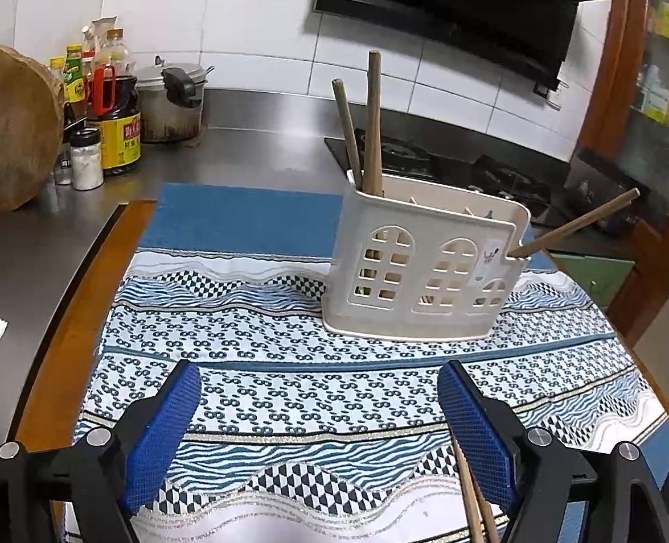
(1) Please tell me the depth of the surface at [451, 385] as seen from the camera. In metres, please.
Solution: 0.104 metres.
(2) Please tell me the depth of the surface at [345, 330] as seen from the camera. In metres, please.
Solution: 0.337 metres.
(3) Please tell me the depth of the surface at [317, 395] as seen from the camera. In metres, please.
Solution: 0.276 metres.
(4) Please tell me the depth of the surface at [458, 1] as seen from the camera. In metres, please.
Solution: 0.765 metres.
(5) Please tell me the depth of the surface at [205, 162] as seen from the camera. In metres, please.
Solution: 0.686 metres.
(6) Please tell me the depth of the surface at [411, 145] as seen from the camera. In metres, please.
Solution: 0.901 metres.
